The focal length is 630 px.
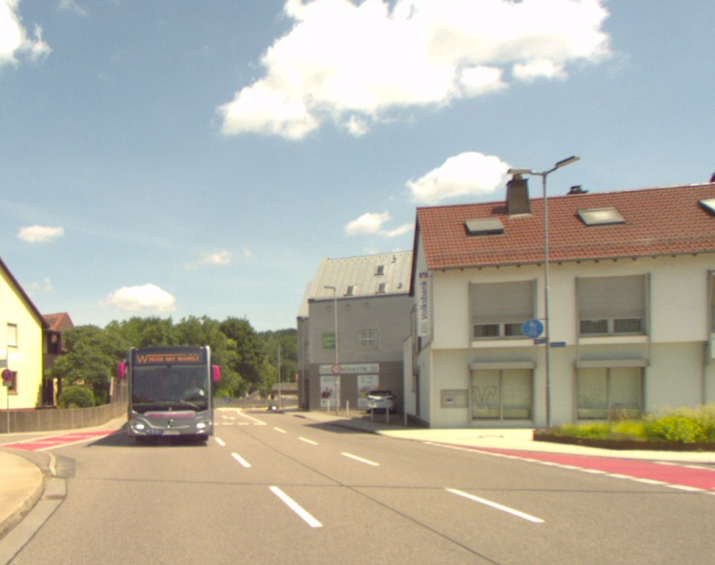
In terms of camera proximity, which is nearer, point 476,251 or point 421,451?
point 421,451

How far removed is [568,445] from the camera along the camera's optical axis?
1864cm

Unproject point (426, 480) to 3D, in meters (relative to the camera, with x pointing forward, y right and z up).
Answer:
(11.83, 1.17, -3.59)

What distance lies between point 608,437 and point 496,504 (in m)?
9.41

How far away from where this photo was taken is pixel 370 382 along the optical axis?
47.6 meters

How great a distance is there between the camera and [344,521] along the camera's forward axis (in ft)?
25.5

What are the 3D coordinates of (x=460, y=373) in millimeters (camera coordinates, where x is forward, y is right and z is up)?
(25494, 3513, -3484)

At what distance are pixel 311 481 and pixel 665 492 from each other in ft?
17.6

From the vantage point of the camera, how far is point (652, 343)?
25.3m

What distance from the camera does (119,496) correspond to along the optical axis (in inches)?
350

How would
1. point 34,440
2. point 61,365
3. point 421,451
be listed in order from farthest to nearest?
point 61,365 > point 34,440 > point 421,451

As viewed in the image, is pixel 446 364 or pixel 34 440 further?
pixel 446 364

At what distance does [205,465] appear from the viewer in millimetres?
13449

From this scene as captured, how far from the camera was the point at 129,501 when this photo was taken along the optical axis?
27.9 ft

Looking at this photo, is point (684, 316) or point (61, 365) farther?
point (61, 365)

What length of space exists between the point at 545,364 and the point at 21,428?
21350 mm

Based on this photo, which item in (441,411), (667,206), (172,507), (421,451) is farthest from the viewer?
(667,206)

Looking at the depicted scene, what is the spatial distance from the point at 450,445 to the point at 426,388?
7364 millimetres

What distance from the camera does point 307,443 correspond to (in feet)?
66.8

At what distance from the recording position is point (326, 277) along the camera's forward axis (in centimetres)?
5198

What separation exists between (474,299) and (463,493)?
51.7 ft

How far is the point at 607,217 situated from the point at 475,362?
7491 mm

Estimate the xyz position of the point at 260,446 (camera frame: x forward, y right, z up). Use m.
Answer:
(18.44, -2.86, -4.86)
